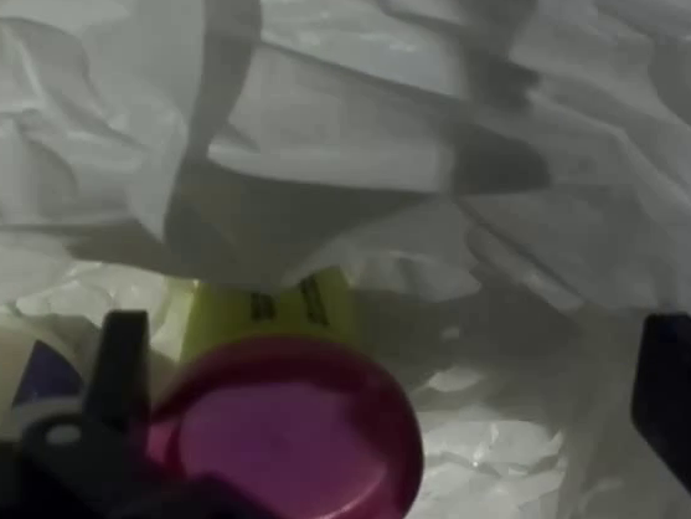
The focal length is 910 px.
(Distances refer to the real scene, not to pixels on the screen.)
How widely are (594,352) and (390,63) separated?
9.8 centimetres

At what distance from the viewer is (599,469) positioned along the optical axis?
0.203m

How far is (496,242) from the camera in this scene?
0.173 m

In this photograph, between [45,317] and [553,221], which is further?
[45,317]

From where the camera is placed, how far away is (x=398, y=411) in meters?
0.165

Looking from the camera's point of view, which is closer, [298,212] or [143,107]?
[143,107]

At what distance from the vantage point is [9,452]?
0.112 meters

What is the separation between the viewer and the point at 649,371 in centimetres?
16.3

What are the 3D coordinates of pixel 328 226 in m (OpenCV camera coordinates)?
(-0.003, -0.006, 0.166)

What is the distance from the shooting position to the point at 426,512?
9.63 inches

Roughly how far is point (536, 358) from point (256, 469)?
88 mm

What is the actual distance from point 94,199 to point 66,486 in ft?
0.173

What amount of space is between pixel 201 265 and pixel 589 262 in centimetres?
6.7

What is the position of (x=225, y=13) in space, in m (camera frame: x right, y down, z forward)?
(-0.019, -0.039, 0.141)

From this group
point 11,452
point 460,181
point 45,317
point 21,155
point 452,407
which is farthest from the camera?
point 452,407

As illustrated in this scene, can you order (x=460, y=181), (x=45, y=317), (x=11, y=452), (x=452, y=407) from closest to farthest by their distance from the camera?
(x=11, y=452)
(x=460, y=181)
(x=45, y=317)
(x=452, y=407)

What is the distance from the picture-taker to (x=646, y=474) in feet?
0.637

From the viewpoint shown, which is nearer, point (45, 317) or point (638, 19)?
point (638, 19)

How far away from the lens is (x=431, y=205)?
0.540 ft

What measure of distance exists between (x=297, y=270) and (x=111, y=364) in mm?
49

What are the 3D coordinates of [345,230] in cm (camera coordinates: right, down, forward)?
(0.0, -0.5, 16.8)

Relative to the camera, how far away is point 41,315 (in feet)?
0.674
